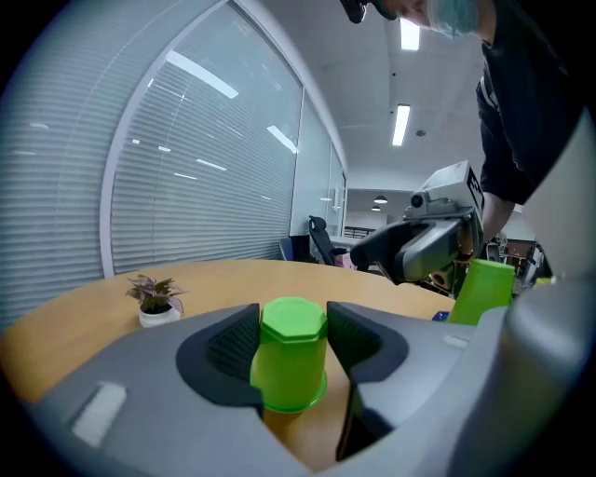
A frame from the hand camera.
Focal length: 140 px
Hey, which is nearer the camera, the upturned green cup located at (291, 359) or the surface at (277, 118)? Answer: The upturned green cup located at (291, 359).
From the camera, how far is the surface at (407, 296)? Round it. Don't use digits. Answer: Thirty-two centimetres.
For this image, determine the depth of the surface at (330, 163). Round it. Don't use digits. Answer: Two hundred fourteen centimetres.
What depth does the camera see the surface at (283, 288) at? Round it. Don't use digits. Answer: Thirty-seven centimetres.
